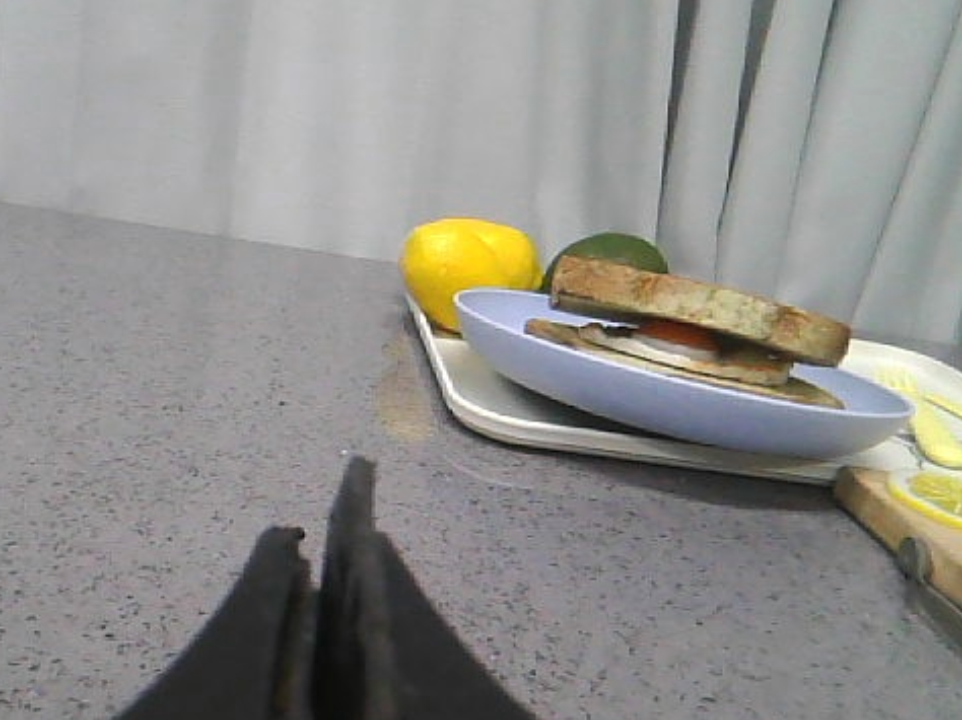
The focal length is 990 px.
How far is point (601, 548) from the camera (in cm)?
37.5
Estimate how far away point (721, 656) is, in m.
0.318
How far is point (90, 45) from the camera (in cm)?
73.2
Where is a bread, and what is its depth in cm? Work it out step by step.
Position in the image: (587, 286)
Endpoints: (552, 278), (849, 342)
Size in the image = √((849 − 552)² + (342 − 278)²) = 304 px
Actual size ≈ 13.7 cm
Distance from the camera = focal length × actual size ÷ size in the image = 990 × 13.7 ÷ 304 = 44.6 cm
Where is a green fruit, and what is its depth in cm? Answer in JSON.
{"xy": [620, 246], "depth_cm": 65.3}
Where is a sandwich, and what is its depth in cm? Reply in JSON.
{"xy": [668, 323], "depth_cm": 47.9}
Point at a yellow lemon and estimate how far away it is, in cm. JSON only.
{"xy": [451, 256], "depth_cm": 57.8}
